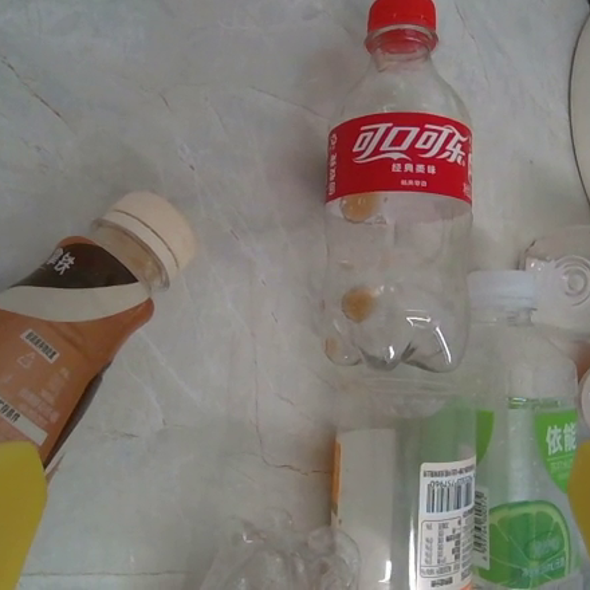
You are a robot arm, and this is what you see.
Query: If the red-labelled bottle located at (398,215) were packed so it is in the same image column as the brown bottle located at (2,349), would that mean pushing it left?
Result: Yes.
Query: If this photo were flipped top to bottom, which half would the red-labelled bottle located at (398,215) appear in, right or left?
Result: Right.
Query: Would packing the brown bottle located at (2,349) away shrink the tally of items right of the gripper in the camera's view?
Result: No.
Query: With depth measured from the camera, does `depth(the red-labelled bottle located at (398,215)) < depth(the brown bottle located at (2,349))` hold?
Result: No.
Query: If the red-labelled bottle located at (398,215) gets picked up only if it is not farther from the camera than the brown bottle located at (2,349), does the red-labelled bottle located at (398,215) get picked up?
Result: No.
